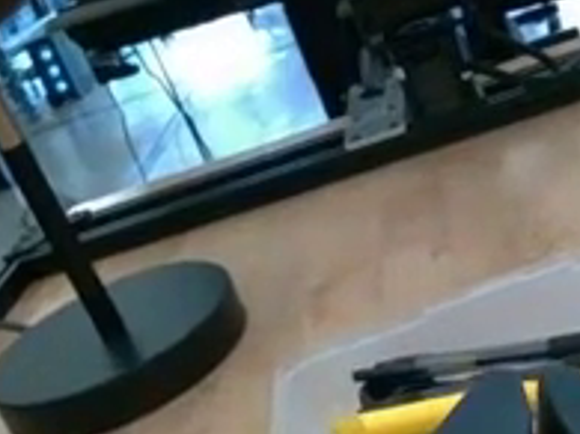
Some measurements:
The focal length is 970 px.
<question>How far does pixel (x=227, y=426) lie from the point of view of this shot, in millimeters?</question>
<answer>489 mm</answer>
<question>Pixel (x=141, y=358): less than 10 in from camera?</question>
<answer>nope</answer>
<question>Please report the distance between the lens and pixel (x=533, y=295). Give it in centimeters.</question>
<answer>47.2 cm</answer>
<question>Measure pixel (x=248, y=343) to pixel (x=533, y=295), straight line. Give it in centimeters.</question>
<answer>17.5 cm</answer>
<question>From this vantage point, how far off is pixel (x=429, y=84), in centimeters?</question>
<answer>75.0 cm</answer>
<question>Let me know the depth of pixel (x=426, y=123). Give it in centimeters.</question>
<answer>74.3 cm</answer>
